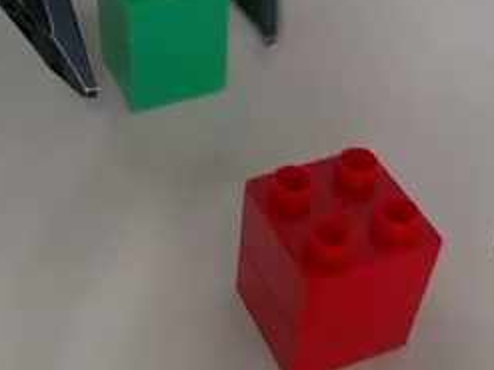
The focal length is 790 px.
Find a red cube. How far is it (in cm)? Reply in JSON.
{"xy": [341, 251], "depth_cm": 15.1}
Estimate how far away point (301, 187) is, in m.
0.17
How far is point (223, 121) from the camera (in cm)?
23.7
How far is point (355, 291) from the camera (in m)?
0.16
